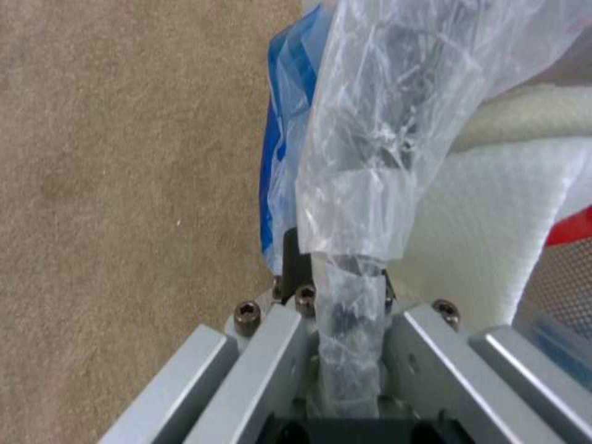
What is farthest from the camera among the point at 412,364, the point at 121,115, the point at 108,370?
the point at 121,115

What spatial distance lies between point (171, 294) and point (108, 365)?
8.9cm

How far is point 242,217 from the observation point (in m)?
0.402

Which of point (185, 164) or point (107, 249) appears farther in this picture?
point (185, 164)

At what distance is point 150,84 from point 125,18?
8.4 centimetres

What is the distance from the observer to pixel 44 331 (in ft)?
1.076

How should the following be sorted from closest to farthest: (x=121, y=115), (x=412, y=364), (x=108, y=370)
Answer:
(x=412, y=364)
(x=108, y=370)
(x=121, y=115)

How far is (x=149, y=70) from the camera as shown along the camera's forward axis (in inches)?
15.76

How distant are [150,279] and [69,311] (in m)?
0.089

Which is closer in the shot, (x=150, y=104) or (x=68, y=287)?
(x=68, y=287)

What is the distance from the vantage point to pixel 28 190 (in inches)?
13.60

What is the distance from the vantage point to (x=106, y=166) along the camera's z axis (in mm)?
369

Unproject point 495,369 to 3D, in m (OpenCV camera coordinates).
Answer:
(0.052, 0.028, 0.077)

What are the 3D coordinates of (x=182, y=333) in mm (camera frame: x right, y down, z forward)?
(-139, 100, 365)

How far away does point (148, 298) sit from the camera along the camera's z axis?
0.358 meters

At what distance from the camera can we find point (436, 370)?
0.077m

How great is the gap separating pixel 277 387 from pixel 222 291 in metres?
0.320

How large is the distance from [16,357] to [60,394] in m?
0.055

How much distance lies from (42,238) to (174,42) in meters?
0.251

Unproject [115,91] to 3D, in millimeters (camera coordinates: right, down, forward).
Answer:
(-236, -131, 385)

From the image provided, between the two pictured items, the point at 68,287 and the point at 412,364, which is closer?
the point at 412,364

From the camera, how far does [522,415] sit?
0.199ft

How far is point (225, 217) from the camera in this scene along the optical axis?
1.301 ft
